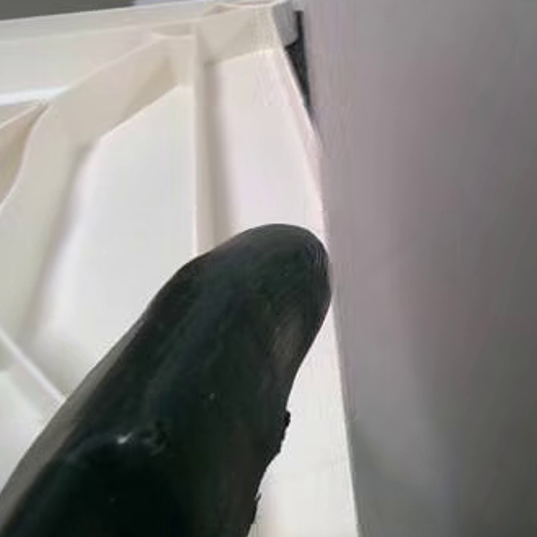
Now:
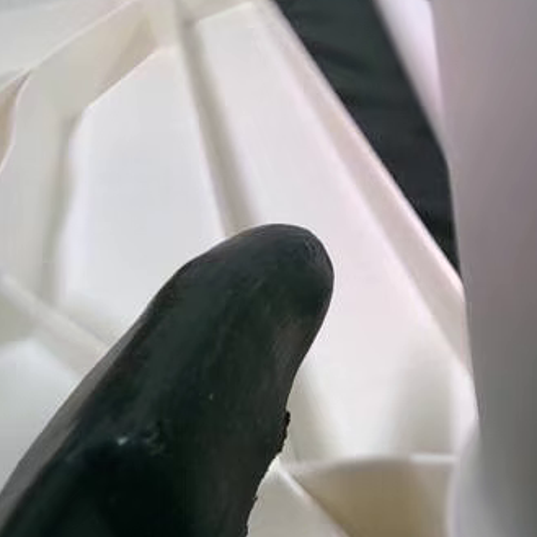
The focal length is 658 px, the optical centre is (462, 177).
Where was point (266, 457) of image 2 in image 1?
on the gripper
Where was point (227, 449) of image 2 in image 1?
on the gripper
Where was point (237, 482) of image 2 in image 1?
on the gripper
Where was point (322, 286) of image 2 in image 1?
on the gripper
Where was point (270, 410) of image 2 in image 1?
on the gripper
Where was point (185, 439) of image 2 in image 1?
on the gripper
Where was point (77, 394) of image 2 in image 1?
on the gripper
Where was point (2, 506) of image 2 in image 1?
on the gripper
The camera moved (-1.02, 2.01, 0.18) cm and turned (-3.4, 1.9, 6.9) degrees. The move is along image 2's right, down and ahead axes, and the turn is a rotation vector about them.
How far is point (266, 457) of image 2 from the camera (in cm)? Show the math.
Match in image 1: it moves with the camera, so can't triangulate
Depth ≈ 7.1 cm
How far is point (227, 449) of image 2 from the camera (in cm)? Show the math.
Match in image 1: it moves with the camera, so can't triangulate
Depth ≈ 6.2 cm
